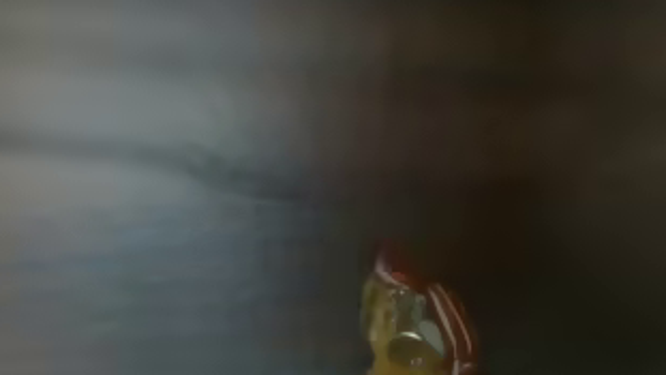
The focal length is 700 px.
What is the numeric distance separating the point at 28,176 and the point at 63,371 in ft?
0.121

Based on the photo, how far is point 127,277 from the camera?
0.132 metres

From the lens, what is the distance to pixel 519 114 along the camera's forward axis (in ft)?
0.403

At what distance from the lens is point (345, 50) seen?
123mm

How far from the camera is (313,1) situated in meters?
0.122

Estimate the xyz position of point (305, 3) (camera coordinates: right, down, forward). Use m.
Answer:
(-0.005, -0.032, 0.122)

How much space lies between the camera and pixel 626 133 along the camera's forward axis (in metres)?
0.122

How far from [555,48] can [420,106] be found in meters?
0.026

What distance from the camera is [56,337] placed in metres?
0.134

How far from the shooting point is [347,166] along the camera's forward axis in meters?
0.126

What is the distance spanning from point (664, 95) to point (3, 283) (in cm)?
12.5

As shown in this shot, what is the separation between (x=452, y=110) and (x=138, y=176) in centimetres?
5.7

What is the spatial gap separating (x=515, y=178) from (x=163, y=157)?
6.3 centimetres

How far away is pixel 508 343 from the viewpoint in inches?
5.08

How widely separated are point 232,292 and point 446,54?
5.8 cm

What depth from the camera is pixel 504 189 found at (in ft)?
0.410

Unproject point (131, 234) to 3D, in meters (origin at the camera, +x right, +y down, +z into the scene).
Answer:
(-0.036, 0.009, 0.130)

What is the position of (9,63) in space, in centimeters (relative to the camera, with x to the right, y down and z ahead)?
(-5.6, -2.2, 12.7)
